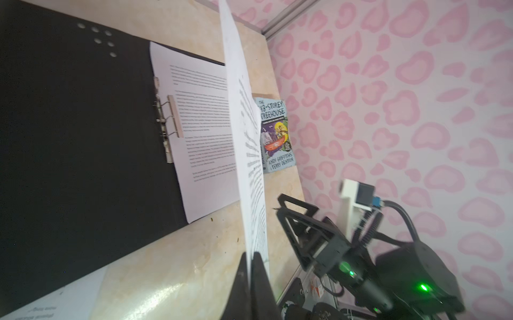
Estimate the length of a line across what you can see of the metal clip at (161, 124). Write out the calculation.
Physical size ≈ 12.9 cm
Opposite edges: (154, 83), (169, 163)
Size in the image = √((169 - 154)² + (163 - 83)²) = 81 px
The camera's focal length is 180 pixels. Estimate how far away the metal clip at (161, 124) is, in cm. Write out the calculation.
Distance from the camera = focal length · physical size / size in the image = 180 · 12.9 / 81 = 28.7 cm
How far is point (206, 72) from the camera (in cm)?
39.4
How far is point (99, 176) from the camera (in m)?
0.232
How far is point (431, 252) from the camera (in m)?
0.240
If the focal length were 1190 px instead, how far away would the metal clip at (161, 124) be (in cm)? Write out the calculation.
Distance from the camera = focal length · physical size / size in the image = 1190 · 12.9 / 81 = 189.5 cm
